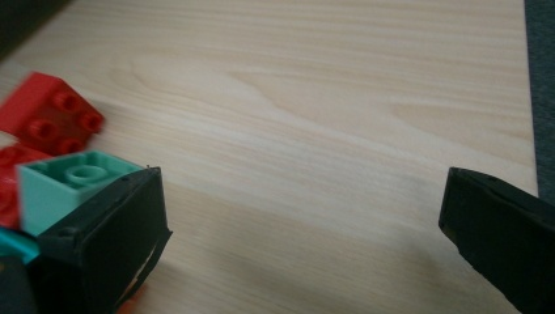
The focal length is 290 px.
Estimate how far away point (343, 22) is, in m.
0.168
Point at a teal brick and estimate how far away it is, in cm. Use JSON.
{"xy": [72, 179], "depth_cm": 11.2}
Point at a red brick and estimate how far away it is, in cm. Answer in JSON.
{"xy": [53, 118], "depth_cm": 13.0}
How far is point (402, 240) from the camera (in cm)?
10.7
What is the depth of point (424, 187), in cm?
11.5
